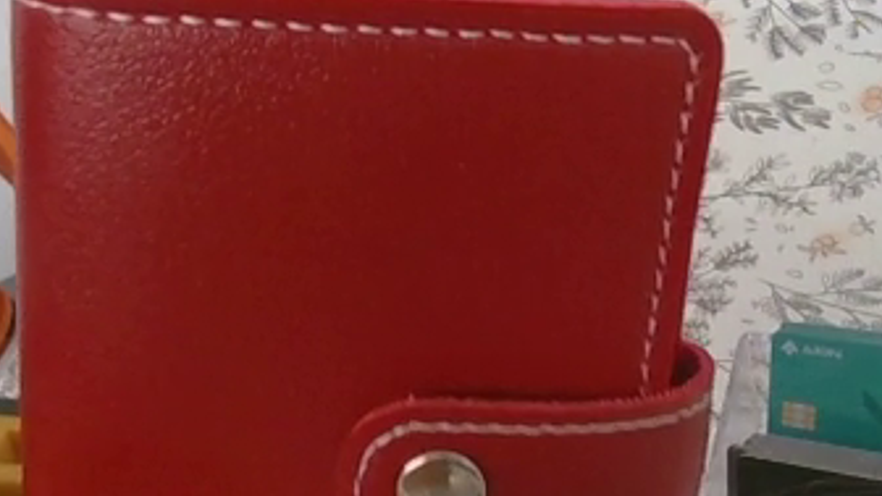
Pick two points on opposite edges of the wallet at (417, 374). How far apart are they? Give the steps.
Actual size: about 7.6 cm
Opposite edges: (22, 362), (712, 384)
Size in pixels = sqrt((712 - 22)^2 + (384 - 362)^2) = 690 px
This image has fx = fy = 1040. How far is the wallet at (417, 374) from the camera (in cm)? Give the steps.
Depth = focal length * actual size / size in pixels = 1040 * 7.6 / 690 = 11.5 cm
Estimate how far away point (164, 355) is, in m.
0.108
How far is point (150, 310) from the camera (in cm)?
10.6
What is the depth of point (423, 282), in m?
0.108
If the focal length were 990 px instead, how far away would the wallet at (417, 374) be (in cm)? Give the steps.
Depth = focal length * actual size / size in pixels = 990 * 7.6 / 690 = 10.9 cm
